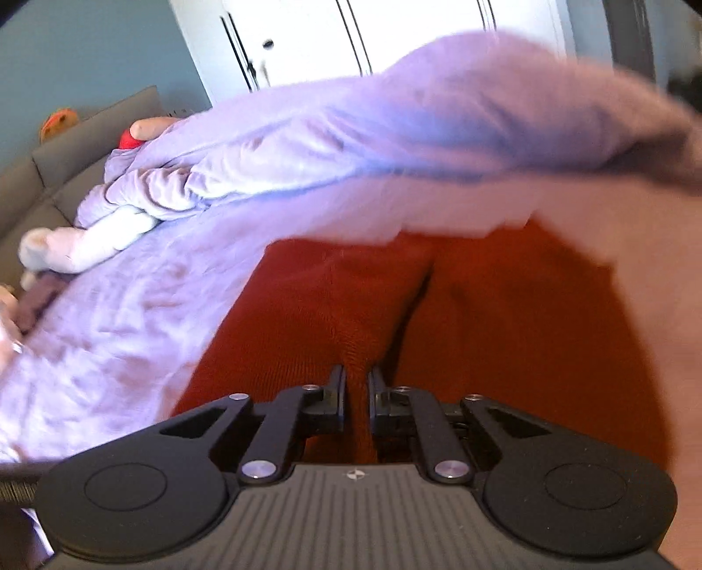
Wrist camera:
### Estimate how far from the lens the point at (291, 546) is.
I'd say 3.8 centimetres.

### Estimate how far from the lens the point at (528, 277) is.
I'd say 18.5 centimetres.

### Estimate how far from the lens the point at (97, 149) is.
I'd say 107.1 centimetres.

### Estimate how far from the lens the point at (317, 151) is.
I'd say 51.9 centimetres.

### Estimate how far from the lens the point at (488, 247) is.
I'd say 21.9 centimetres.

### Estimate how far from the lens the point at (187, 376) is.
I'd say 27.1 centimetres.

